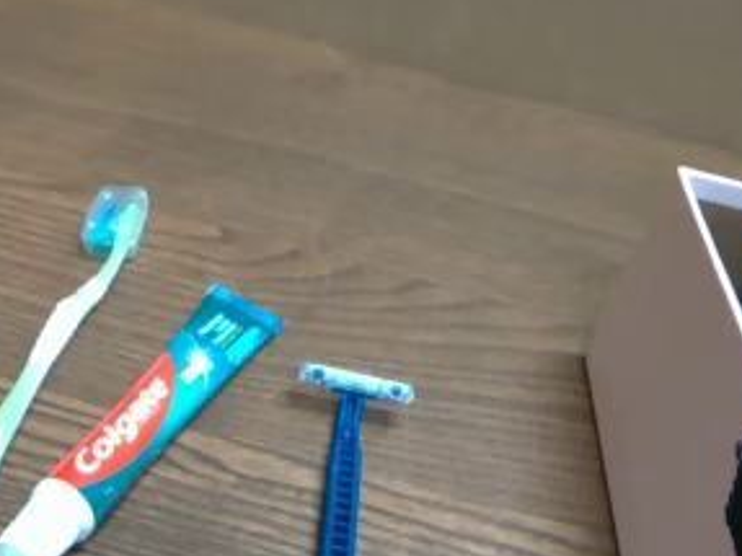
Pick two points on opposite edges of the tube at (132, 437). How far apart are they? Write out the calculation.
True size ≈ 2.1 cm
Edge pixels: (109, 416), (157, 460)
Size in pixels = √((157 − 109)² + (460 − 416)²) = 65 px
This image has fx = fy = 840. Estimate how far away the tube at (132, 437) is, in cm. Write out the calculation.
Depth = focal length × true size ÷ size in pixels = 840 × 2.1 ÷ 65 = 27.1 cm
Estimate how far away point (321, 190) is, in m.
0.457
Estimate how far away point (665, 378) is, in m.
0.292
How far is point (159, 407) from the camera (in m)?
0.286
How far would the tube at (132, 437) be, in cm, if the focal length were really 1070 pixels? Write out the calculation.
Depth = focal length × true size ÷ size in pixels = 1070 × 2.1 ÷ 65 = 34.6 cm
